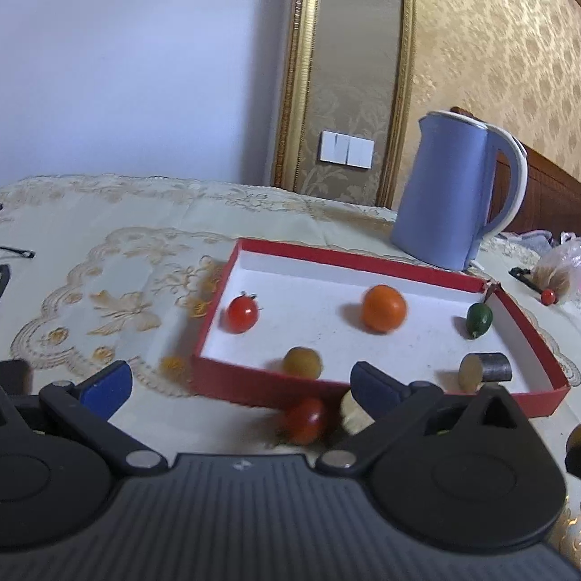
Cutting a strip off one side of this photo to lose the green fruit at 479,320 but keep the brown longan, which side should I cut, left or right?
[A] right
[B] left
A
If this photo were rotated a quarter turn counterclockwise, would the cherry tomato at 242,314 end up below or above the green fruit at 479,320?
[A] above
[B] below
B
